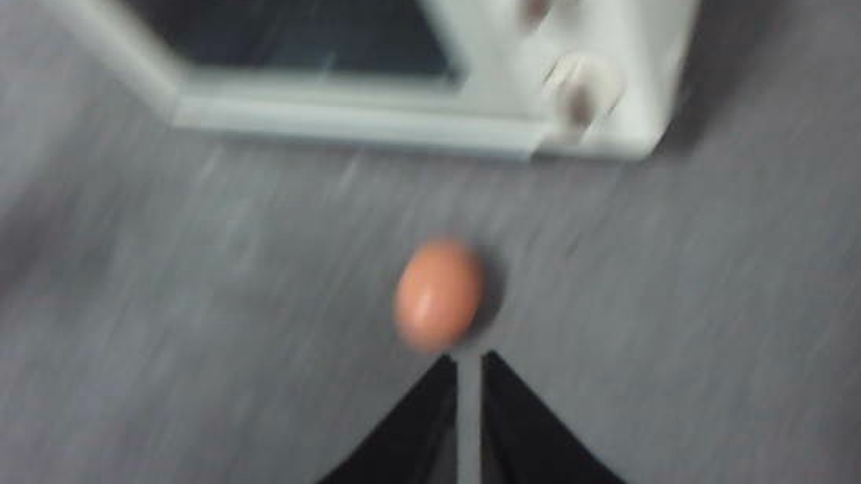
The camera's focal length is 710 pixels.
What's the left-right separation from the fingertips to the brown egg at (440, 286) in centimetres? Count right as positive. -1.3
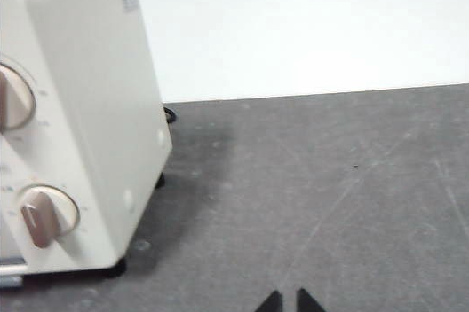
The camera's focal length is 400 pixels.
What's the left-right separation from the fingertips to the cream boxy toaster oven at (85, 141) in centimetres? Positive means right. -12.4
